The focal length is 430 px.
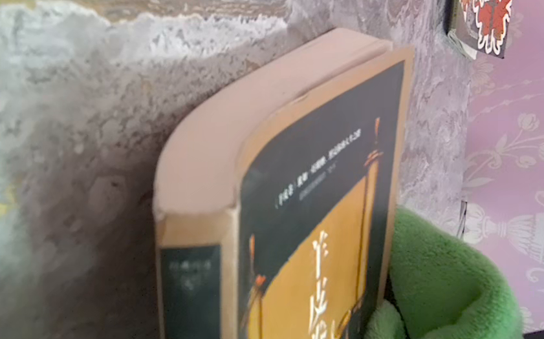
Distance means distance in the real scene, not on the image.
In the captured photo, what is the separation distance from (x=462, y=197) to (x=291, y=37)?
2.098 ft

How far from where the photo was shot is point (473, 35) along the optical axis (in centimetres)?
45.0

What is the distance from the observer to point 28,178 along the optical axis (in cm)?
7.1

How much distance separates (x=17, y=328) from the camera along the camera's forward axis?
7.4cm

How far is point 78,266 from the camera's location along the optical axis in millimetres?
84

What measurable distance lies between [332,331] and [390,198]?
6.7cm

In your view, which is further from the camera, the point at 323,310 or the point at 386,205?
the point at 386,205

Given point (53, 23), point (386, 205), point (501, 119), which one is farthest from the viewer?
point (501, 119)

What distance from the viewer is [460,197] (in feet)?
2.082

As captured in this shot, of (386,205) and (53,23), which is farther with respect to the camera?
(386,205)

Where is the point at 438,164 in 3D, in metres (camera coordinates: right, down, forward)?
(0.158, -0.007, 0.458)

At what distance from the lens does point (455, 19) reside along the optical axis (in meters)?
0.381

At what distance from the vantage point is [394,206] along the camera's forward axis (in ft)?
0.735

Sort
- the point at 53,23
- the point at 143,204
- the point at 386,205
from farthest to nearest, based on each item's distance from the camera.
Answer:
the point at 386,205
the point at 143,204
the point at 53,23

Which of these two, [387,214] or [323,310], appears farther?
[387,214]

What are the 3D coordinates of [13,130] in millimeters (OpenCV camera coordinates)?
(-44, -6, 67)

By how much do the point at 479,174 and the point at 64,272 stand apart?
702 mm

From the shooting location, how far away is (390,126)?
0.648ft

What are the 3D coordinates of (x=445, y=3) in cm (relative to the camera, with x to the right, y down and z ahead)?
(13.9, -13.0, 37.6)

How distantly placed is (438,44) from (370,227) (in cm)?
23.8

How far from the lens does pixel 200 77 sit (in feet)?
0.358

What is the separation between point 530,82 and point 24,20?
67.5 centimetres

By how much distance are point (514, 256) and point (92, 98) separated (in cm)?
76.0
